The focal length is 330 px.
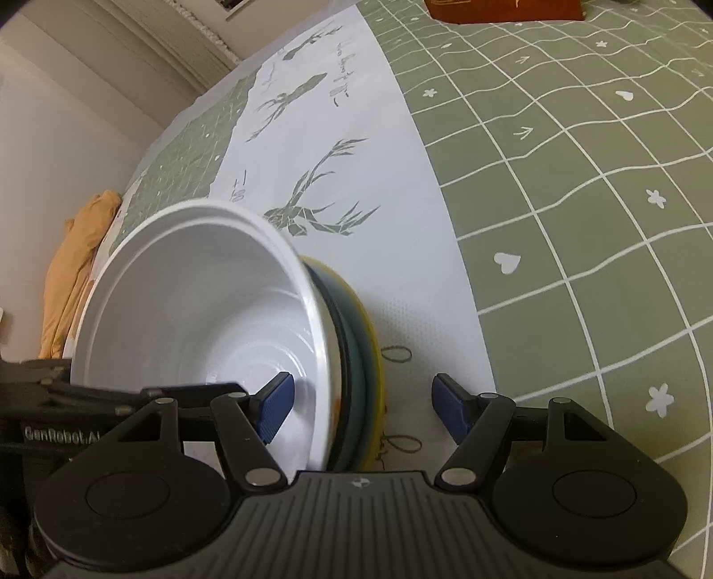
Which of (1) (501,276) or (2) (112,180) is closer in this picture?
(1) (501,276)

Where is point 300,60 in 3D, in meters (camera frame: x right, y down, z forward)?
(-0.121, -0.474, 0.522)

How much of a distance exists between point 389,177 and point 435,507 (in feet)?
0.743

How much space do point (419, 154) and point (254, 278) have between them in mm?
159

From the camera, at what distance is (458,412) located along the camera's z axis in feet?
0.341

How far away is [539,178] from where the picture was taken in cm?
16.8

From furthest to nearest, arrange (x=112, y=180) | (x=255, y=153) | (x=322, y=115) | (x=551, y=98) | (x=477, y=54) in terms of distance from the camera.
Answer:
(x=112, y=180) > (x=255, y=153) > (x=322, y=115) > (x=477, y=54) > (x=551, y=98)

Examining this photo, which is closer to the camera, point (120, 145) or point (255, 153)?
point (255, 153)

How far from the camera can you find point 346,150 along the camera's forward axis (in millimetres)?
281

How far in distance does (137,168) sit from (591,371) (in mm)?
1653

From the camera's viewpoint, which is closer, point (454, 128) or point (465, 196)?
point (465, 196)

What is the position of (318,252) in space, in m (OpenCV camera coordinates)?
(-0.031, -0.035, 0.240)

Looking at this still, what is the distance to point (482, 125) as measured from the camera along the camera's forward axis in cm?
21.0

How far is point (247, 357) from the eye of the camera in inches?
6.09

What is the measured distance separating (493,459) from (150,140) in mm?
2018

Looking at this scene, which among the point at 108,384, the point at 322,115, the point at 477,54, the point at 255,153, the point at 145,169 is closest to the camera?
the point at 108,384

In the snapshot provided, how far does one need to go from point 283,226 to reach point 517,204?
0.630 ft

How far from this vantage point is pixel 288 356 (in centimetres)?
14.8

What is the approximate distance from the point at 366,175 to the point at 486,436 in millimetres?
224

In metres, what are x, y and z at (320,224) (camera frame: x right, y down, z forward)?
(-0.032, -0.060, 0.253)

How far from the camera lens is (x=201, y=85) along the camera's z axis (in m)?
1.654

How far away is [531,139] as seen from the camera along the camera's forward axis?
182mm

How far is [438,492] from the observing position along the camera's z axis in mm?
51
